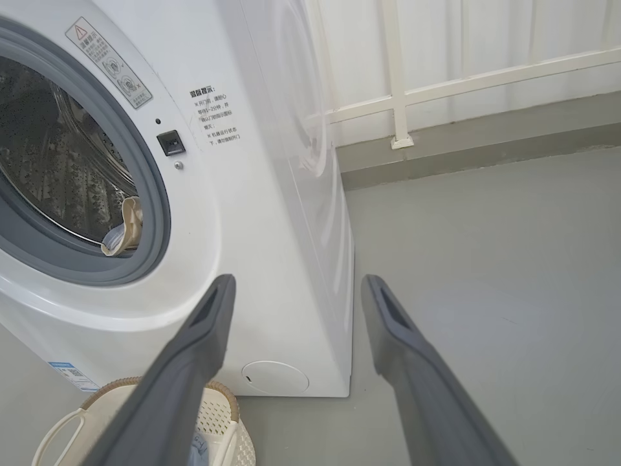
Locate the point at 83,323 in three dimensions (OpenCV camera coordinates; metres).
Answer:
(-0.332, 0.134, 0.441)

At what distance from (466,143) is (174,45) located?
87.4 centimetres

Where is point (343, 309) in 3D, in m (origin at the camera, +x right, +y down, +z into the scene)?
(0.051, 0.117, 0.492)

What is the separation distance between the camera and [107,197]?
63.1 cm

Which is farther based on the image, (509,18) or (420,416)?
(509,18)

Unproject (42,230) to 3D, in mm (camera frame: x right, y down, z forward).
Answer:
(-401, -3, 445)

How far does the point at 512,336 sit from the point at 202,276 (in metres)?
0.46

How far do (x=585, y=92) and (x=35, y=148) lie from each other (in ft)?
4.51

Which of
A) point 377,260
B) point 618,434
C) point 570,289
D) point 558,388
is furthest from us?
point 377,260

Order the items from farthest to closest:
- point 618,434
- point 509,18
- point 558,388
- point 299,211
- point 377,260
1. point 509,18
2. point 377,260
3. point 558,388
4. point 618,434
5. point 299,211

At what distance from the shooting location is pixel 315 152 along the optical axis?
0.42 metres

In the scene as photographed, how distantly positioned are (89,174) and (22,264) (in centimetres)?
28.8

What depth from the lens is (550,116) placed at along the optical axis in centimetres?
89.4

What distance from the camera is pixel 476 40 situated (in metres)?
0.86

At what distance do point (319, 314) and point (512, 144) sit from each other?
0.78 meters

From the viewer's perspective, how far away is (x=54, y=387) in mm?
630

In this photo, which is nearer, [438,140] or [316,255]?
[316,255]

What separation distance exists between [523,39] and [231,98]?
0.96 meters

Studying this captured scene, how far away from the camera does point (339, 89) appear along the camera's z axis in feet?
3.10

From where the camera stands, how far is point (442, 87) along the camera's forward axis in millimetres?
914

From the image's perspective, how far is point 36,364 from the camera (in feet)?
2.28

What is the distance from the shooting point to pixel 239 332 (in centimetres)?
39.1

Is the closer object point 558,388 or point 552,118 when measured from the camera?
point 558,388
